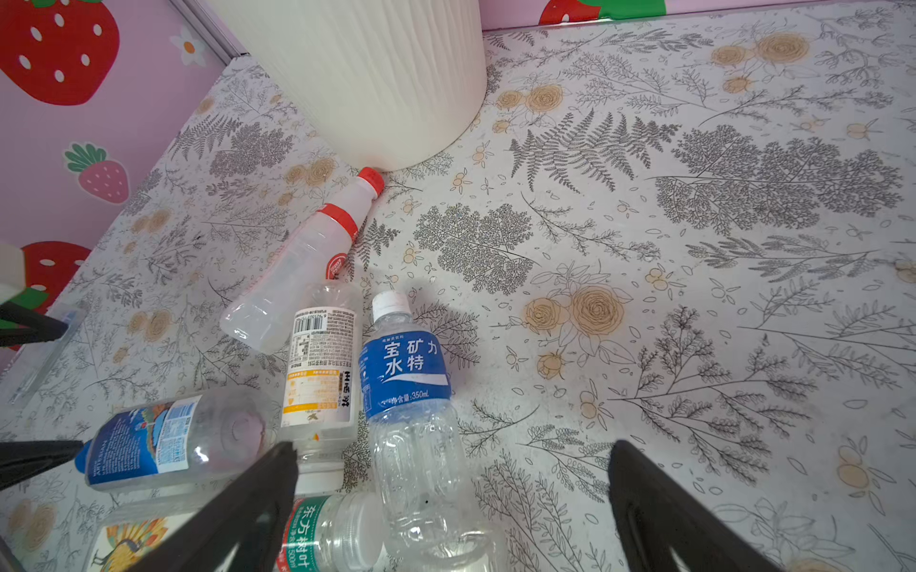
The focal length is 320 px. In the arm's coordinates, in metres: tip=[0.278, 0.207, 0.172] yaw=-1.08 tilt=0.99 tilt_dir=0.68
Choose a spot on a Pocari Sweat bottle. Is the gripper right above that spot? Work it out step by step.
Pocari Sweat bottle: at (443, 537)
Spot straight below the gripper: (511, 461)
Gap right in the picture ≈ -0.035 m
Gap up in the picture ≈ -0.034 m
Picture right, in the arm's axes = (cos(yaw), sin(yaw)) = (cos(-1.08), sin(-1.08)) = (0.471, -0.882)
Picture up, in the arm's axes = (-sin(yaw), cos(yaw)) = (0.882, 0.471)
Move = gap right · picture right + gap up · picture up = -0.035 · (0.471, -0.882) + (-0.034) · (0.882, 0.471) = (-0.046, 0.015) m
Goal = tip + move = (0.278, 0.207) + (-0.046, 0.015) = (0.232, 0.222) m
Length of the move = √((-0.046)² + 0.015²) = 0.048 m
Lined up (within 0.02 m)? 0.048 ≥ 0.02, so no
